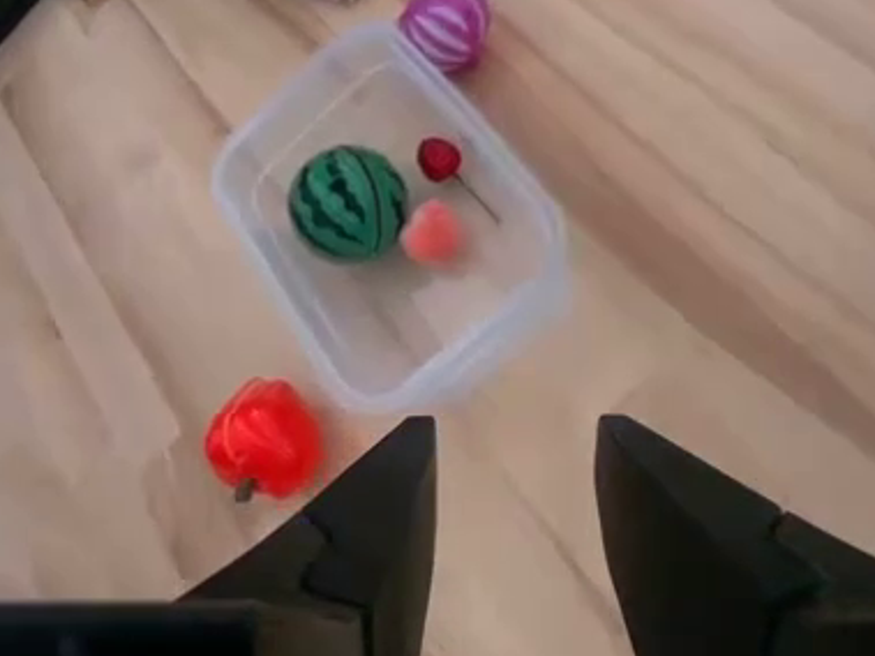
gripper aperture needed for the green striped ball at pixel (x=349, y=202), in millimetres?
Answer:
Probably around 58 millimetres.
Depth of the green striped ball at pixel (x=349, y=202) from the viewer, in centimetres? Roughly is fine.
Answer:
37 centimetres from the camera.
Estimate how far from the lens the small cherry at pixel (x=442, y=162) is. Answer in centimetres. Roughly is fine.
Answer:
Depth: 40 centimetres.
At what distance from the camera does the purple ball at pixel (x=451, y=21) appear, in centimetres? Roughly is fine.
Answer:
Roughly 40 centimetres from the viewpoint.
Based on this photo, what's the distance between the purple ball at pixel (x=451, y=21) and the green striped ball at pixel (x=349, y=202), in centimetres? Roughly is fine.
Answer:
The distance is about 12 centimetres.
